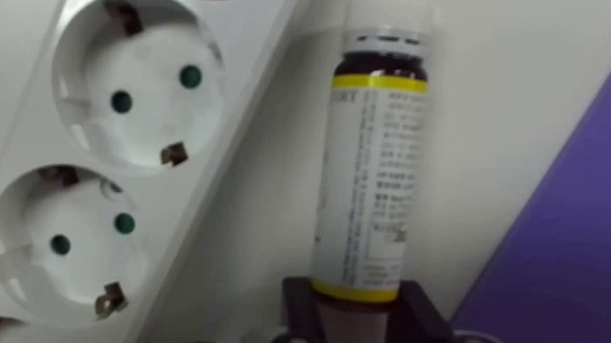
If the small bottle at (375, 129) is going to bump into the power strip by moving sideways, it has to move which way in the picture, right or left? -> left
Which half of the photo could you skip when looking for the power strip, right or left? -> right
